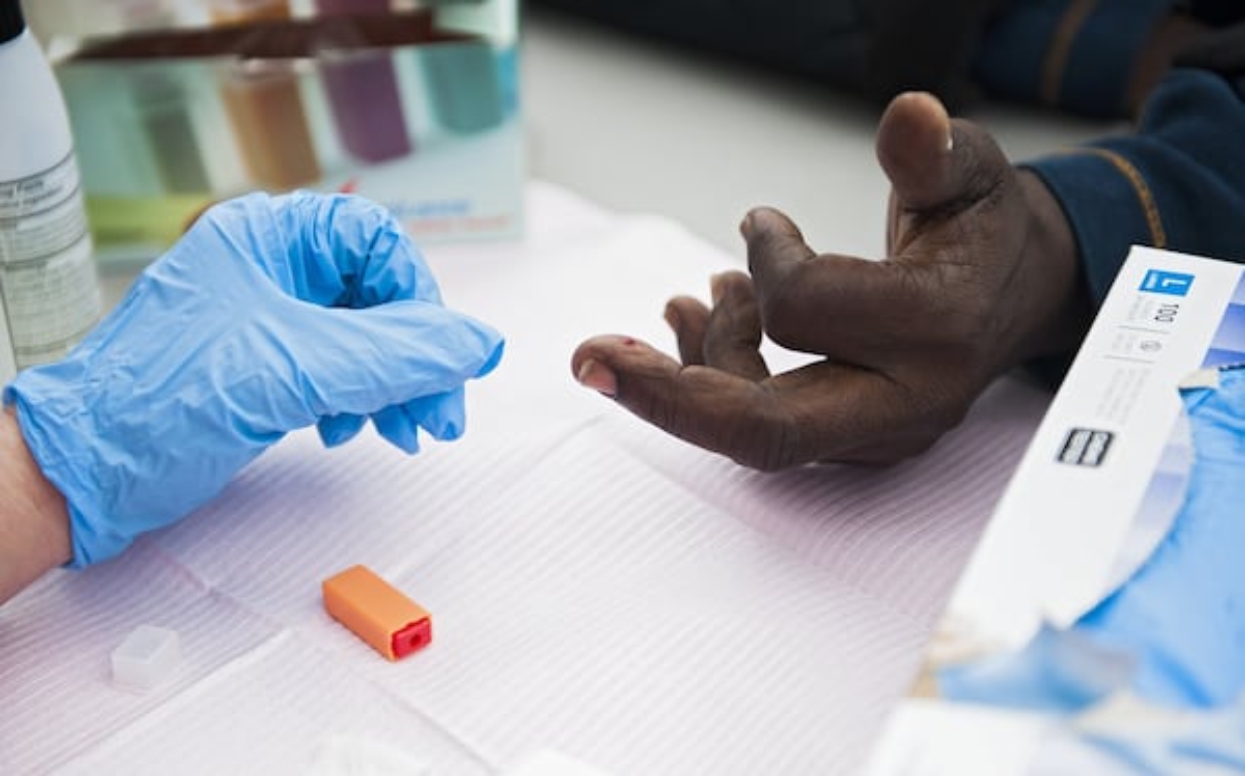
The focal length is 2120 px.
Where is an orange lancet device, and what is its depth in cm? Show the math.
Position in the image: (376, 613)
Edges: (326, 579), (426, 644)
Apparent span = sqrt((426 - 326)^2 + (644 - 579)^2) = 119 px
Real span ≈ 3.3 cm
Distance from the camera = focal length * real span / apparent span = 2120 * 3.3 / 119 = 58.8 cm
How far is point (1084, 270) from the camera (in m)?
0.654
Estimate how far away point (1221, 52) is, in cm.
70.3
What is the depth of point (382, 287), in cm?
63.8
